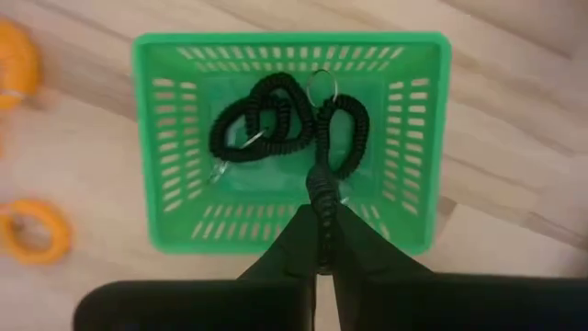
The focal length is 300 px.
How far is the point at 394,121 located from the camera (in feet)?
0.625

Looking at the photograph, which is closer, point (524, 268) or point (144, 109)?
point (144, 109)

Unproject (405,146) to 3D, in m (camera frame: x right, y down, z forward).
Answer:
(0.069, -0.013, 0.178)

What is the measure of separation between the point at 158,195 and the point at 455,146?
0.196m

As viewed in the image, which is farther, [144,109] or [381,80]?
[381,80]

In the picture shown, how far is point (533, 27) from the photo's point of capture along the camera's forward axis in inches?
7.59

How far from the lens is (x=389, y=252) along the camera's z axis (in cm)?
7.0

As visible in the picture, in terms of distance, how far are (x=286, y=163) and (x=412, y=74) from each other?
98 mm

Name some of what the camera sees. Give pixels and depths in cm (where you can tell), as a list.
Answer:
- black coiled spring keychain (321, 188)
- green slotted plastic basket (418, 138): 16.5 cm

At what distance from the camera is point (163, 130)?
0.164 m

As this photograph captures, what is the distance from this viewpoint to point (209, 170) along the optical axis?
8.27 inches

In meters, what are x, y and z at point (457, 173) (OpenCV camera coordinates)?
(0.120, 0.004, 0.212)

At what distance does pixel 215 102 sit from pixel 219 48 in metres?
0.056

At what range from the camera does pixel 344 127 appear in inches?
7.95

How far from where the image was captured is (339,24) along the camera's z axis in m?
0.195

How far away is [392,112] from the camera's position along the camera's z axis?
19.1 centimetres

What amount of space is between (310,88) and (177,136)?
0.090 m

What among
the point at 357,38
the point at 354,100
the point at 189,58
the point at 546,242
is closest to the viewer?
the point at 357,38
